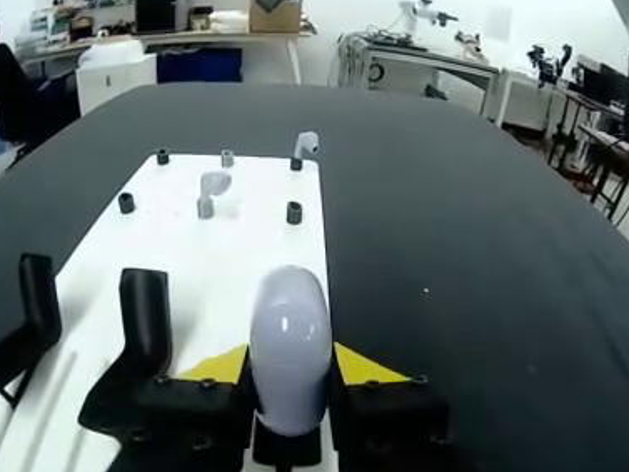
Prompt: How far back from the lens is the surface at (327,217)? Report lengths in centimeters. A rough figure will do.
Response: 26

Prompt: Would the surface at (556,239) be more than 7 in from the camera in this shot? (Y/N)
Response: Y

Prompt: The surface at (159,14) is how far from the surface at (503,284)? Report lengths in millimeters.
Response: 2766

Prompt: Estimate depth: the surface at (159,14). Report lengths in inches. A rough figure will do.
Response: 80

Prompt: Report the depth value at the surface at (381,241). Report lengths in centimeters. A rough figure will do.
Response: 24

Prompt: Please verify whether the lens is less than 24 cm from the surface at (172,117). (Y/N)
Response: N

